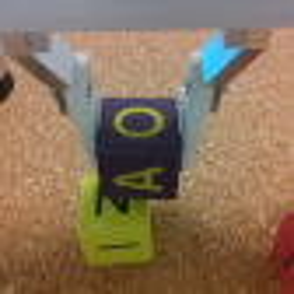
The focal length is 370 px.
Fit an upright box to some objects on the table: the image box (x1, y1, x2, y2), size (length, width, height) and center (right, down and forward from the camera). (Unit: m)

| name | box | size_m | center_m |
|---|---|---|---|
| red letter block | [94, 98, 182, 200] | [0.039, 0.037, 0.064] | [-0.003, 0.012, 0.194] |
| yellow letter block | [77, 175, 154, 266] | [0.034, 0.034, 0.033] | [-0.015, 0.038, 0.191] |

